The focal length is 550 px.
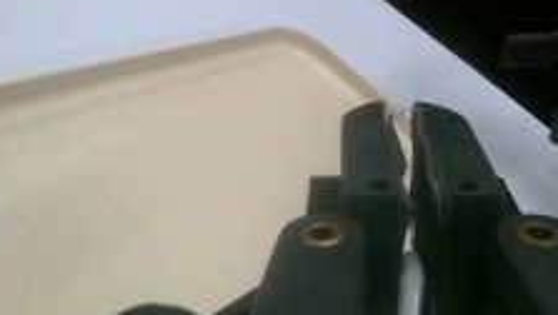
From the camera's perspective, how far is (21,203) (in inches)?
8.37

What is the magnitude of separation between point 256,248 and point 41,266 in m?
0.09

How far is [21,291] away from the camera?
0.19 m

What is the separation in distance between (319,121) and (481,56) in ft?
2.97

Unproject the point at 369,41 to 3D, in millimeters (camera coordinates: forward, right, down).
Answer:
(467, 80, -103)

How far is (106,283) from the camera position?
8.10 inches

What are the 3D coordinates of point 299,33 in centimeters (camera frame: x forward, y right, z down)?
(38.6, 1.5, -8.9)

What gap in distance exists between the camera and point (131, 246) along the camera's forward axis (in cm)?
22.1

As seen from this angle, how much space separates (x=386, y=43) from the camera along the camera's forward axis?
19.08 inches

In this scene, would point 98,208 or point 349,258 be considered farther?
point 98,208

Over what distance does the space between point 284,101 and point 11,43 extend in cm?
14.7

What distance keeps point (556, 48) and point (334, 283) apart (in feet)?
1.25

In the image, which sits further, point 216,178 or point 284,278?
point 216,178

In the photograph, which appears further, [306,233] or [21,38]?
[21,38]

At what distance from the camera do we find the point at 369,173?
0.08 meters

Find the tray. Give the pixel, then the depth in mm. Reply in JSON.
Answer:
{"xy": [128, 163], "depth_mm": 248}

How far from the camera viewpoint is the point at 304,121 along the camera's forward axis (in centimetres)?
33.3

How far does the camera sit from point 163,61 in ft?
0.99
